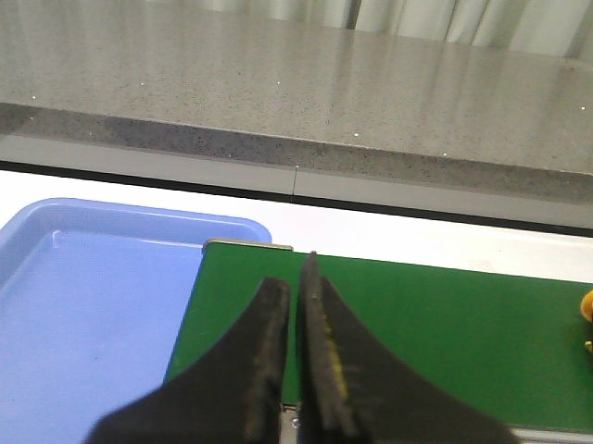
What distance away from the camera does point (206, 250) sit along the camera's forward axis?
40.2 cm

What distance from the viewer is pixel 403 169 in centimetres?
56.4

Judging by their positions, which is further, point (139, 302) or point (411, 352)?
point (139, 302)

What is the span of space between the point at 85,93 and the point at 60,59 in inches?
5.57

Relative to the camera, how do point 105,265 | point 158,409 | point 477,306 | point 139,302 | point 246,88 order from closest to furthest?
point 158,409 → point 477,306 → point 139,302 → point 105,265 → point 246,88

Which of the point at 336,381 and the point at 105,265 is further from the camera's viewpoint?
the point at 105,265

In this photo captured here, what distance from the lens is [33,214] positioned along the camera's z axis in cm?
47.4

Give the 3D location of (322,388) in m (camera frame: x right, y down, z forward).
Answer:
(0.004, 0.030, 0.072)

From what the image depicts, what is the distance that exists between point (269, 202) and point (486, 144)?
294 mm

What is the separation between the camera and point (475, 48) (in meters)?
1.057

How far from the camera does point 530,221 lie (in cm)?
60.0

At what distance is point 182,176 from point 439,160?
1.061ft

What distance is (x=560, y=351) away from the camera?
347 millimetres

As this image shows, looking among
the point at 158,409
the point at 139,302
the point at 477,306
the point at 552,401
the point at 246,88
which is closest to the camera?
the point at 158,409

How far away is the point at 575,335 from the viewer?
0.363m

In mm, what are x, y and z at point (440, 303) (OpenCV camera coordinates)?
(118, 85, 376)

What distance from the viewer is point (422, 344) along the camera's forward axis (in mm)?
340

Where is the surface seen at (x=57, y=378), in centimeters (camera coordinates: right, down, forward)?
(-18.6, 13.8, 35.6)

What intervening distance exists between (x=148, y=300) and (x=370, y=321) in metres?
0.213

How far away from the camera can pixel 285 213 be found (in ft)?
1.906

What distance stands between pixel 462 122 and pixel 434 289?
13.60 inches

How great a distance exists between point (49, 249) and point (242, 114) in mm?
271

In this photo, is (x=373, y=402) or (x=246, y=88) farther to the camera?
(x=246, y=88)
